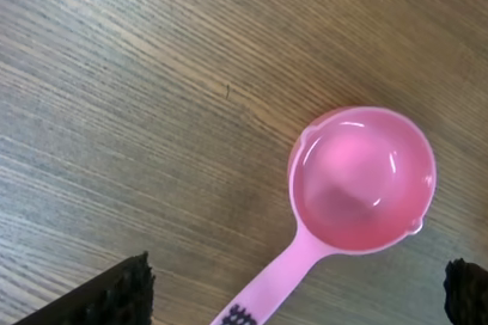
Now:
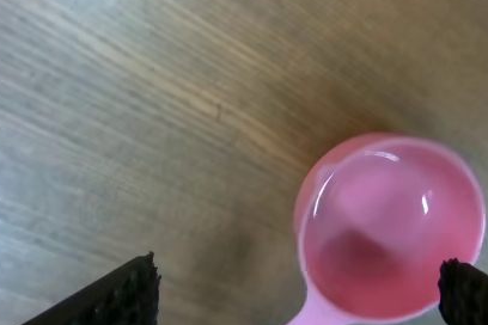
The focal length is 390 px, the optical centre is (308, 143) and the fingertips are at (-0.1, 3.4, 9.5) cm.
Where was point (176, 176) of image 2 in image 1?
[195, 142]
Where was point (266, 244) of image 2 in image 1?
[266, 198]
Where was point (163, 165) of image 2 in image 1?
[184, 134]
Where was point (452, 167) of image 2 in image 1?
[407, 131]
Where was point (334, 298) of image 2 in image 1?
[320, 236]
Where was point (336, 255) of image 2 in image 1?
[322, 206]
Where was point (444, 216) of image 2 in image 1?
[405, 174]
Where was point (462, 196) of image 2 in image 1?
[417, 155]
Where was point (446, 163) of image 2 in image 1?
[403, 127]
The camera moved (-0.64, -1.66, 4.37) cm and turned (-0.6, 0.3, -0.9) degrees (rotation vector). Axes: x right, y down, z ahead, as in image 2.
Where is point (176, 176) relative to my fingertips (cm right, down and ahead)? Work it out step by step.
Same point in image 1: (195, 142)
Lens distortion: small
Corrected for the turn = (195, 142) rotated by (0.6, -0.3, 0.9) degrees = (193, 136)
Disparity in y = 136 − 176 = -40 px
Pixels from centre = 136 − 143 = -7 px
Depth = (focal length × move down − pixels from centre × move ahead) / disparity = (390 × (-1.66) − (-7) × 4.37) / (-40) = (-647.4 − (-30.59)) / (-40) = -616.81 / (-40) = 15.4 cm
Right of the camera = (x − centre x) × depth / focal length = (176 − 308) × 15.4 / 390 = -5.2 cm
Down from the camera = (y − centre y) × depth / focal length = (176 − 143) × 15.4 / 390 = 1.3 cm
From the fingertips = (right, down, depth) − fingertips = (-5.2, 1.3, 15.4) − (-0.1, 3.4, 9.5) = (-5.1, -2.1, 5.9) cm
Would closing now pinch that exact spot? no
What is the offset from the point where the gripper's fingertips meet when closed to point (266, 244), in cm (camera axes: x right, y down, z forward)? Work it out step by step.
Same point in image 1: (266, 198)
Lens distortion: small
Corrected for the turn = (266, 198) rotated by (0.6, -0.3, 0.9) degrees = (263, 193)
Disparity in y = 193 − 244 = -51 px
Pixels from centre = 193 − 143 = 50 px
Depth = (focal length × move down − pixels from centre × move ahead) / disparity = (390 × (-1.66) − 50 × 4.37) / (-51) = (-647.4 − 218.5) / (-51) = -865.9 / (-51) = 17.0 cm
Right of the camera = (x − centre x) × depth / focal length = (266 − 308) × 17.0 / 390 = -1.8 cm
Down from the camera = (y − centre y) × depth / focal length = (244 − 143) × 17.0 / 390 = 4.4 cm
From the fingertips = (right, down, depth) − fingertips = (-1.8, 4.4, 17.0) − (-0.1, 3.4, 9.5) = (-1.7, 1.0, 7.5) cm
Would closing now pinch that exact spot? no
